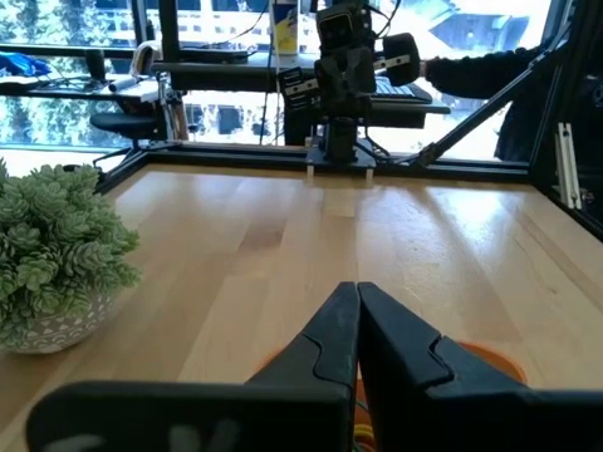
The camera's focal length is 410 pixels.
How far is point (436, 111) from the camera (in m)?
1.027
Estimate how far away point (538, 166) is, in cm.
71.1
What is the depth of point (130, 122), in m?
2.781
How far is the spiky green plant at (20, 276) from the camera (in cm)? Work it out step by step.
Physical span ≈ 11.0 cm
Endpoints: (20, 178), (20, 343)
Apparent span = 343 − 178 = 165 px
Distance from the camera = focal length × physical span ÷ apparent span = 410 × 11.0 ÷ 165 = 27.3 cm
